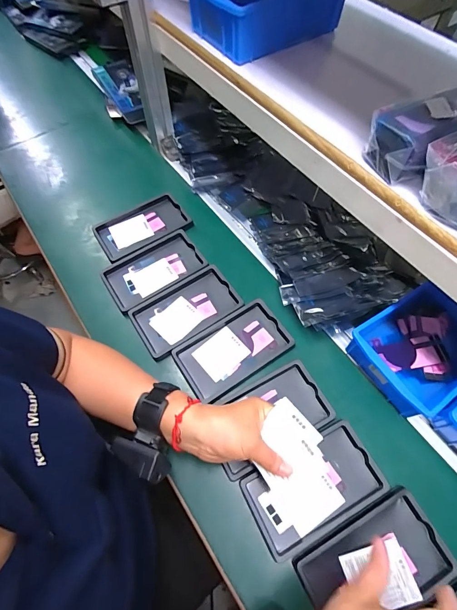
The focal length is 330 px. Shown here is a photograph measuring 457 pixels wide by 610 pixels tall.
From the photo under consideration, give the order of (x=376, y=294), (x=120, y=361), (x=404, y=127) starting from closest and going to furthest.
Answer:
(x=404, y=127) < (x=120, y=361) < (x=376, y=294)

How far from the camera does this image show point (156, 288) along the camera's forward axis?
0.536 m

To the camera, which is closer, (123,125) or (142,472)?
(142,472)

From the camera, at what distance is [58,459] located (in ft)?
0.879

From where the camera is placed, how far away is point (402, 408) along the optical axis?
1.415 ft

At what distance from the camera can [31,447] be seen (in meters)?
0.252

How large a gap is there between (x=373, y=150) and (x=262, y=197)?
0.310 meters

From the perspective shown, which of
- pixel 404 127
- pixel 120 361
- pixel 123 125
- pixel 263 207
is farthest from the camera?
pixel 123 125

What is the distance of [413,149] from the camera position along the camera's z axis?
11.48 inches

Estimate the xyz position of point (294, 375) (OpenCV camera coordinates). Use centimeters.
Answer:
(9.3, 9.9, 46.5)

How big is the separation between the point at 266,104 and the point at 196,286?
0.273 meters

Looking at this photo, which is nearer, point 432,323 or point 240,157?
point 432,323

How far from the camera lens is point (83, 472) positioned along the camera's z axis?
0.952 feet

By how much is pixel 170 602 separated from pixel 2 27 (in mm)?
1421

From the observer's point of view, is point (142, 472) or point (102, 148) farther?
point (102, 148)

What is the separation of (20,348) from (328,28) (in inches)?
22.39

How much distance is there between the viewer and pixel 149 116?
640 mm

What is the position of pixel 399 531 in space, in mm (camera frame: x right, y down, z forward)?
(202, 266, 388)

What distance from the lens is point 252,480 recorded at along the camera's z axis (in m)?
0.405

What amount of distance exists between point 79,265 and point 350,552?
1.834 ft

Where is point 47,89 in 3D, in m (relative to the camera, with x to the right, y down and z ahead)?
(-0.526, -0.626, 0.958)

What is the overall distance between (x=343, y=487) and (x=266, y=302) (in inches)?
10.38

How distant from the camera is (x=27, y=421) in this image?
0.260 metres
